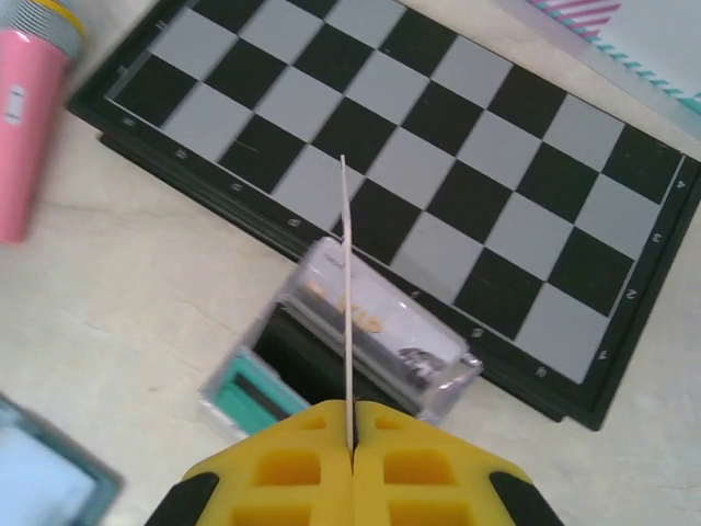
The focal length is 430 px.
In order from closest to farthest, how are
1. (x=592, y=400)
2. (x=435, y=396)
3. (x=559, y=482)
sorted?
1. (x=435, y=396)
2. (x=592, y=400)
3. (x=559, y=482)

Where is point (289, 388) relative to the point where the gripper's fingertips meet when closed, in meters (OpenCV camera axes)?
(-0.030, 0.029, 0.130)

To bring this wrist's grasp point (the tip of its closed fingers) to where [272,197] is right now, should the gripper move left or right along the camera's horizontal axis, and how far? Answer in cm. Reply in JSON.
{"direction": "left", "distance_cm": 4.4}

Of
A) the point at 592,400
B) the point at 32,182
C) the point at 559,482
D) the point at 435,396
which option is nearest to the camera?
the point at 435,396

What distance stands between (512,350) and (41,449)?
0.270m

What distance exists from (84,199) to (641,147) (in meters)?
0.358

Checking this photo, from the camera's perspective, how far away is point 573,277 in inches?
9.52

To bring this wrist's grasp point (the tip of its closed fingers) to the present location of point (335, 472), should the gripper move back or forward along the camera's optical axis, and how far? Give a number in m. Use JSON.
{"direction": "back", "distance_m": 0.030}

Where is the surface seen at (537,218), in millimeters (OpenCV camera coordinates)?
(112, -27, 249)

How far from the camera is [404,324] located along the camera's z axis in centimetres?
20.7

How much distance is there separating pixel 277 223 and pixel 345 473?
0.634 ft

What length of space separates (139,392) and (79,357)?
0.044 meters

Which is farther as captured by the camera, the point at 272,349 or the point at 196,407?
the point at 196,407

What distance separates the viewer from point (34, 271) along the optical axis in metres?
0.274

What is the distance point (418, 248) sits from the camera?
24.3 centimetres

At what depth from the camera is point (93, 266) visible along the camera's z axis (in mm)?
276

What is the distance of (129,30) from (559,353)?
12.69 inches

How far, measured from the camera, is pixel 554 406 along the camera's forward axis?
0.225 metres

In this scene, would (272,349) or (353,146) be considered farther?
(353,146)

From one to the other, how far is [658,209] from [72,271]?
36.4cm

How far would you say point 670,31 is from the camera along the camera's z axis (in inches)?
11.94

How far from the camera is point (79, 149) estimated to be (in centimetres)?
29.4

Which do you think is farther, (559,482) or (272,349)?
(559,482)

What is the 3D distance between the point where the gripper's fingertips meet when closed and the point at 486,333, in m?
0.159

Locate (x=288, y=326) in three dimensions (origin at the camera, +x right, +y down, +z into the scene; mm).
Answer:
(-28, 31, 216)

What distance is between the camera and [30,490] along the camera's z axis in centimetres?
23.7

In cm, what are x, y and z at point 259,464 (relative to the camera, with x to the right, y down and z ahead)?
(-1.4, 3.2, 6.8)
